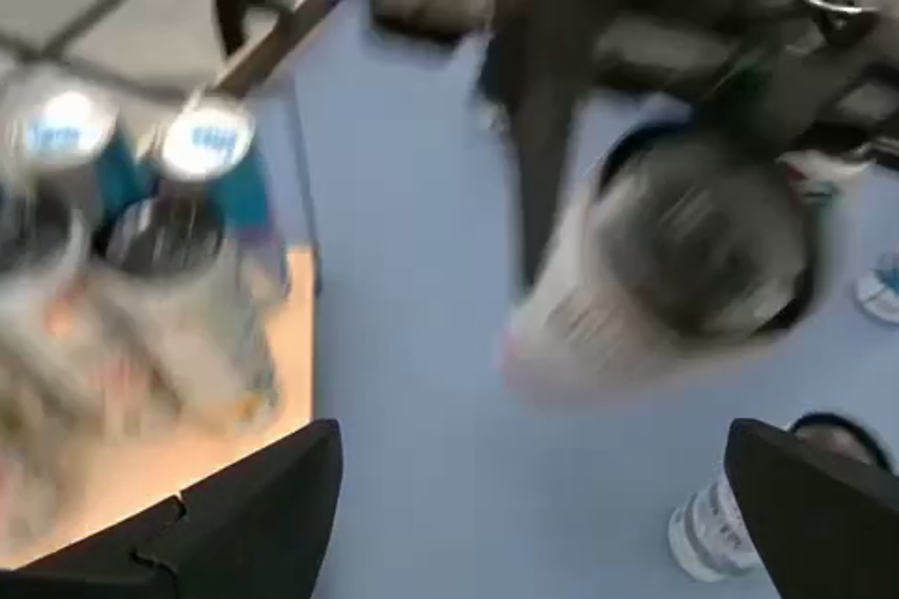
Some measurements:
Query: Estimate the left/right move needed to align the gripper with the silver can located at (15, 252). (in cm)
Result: Left by 20.7 centimetres
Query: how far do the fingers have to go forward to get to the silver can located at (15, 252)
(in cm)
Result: 15.3 centimetres
